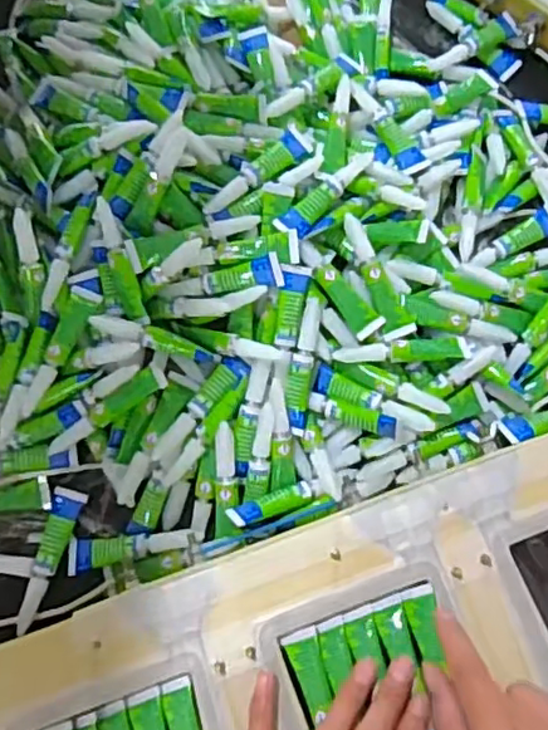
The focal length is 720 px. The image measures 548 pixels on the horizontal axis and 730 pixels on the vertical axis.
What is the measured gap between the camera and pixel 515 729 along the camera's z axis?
32.8 cm

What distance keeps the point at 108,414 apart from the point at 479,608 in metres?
0.238

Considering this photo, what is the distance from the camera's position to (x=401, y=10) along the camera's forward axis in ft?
1.720

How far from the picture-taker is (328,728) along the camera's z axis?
373 mm

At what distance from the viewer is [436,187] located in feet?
1.507

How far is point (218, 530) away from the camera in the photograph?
433mm

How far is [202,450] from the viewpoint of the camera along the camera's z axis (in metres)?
0.429

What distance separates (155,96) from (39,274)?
0.452 ft

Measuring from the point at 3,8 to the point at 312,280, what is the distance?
329 mm

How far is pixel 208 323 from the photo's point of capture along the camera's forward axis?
0.446 metres

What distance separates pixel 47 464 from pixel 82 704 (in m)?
0.132

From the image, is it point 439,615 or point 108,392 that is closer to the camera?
point 439,615

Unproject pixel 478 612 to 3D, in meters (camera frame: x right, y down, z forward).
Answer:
(0.110, 0.132, 0.394)

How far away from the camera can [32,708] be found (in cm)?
39.7

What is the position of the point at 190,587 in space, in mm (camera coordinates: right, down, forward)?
(-44, 119, 401)

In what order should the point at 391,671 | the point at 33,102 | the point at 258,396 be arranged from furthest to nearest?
the point at 33,102, the point at 258,396, the point at 391,671

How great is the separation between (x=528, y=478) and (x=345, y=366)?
0.124m

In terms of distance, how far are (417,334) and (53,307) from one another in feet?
0.745

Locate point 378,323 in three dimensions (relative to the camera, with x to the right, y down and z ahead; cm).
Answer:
(6.4, -2.6, 43.0)

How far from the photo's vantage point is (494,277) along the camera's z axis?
44.9cm

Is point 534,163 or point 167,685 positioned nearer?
point 167,685

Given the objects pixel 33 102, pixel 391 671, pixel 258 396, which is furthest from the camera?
pixel 33 102
